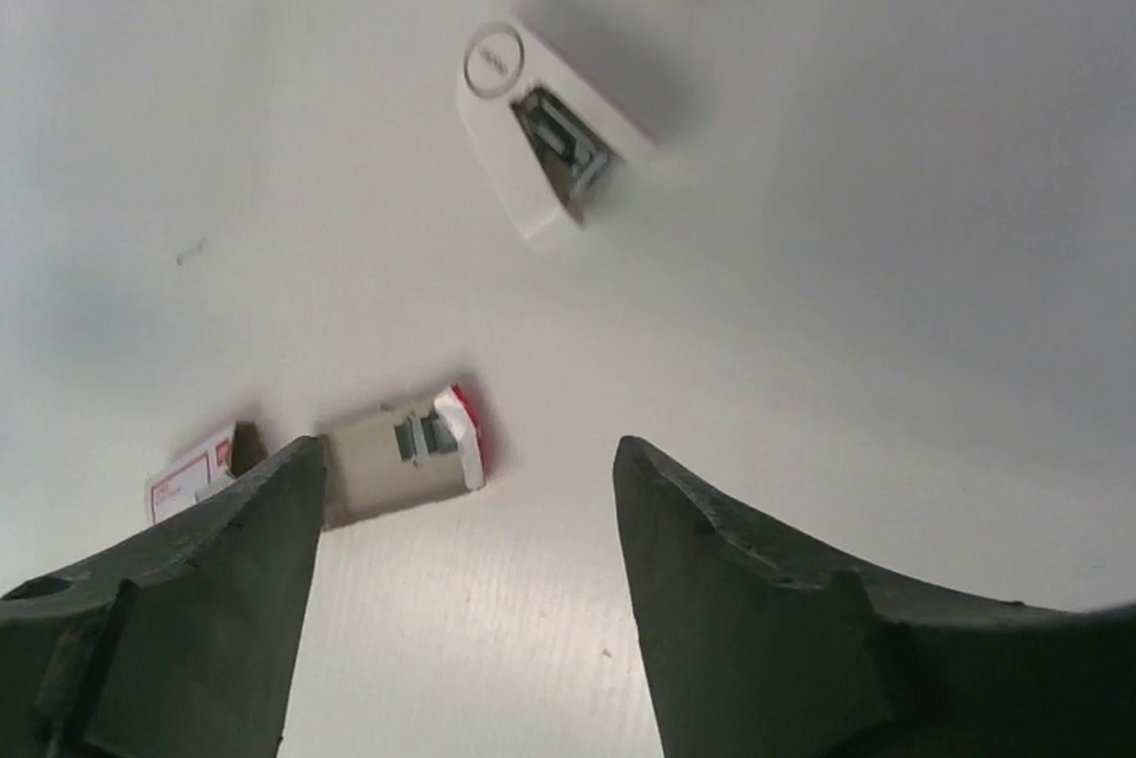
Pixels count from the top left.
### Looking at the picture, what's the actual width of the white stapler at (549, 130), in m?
0.038m

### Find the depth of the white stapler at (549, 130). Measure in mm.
205mm

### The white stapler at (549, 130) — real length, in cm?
5.6cm

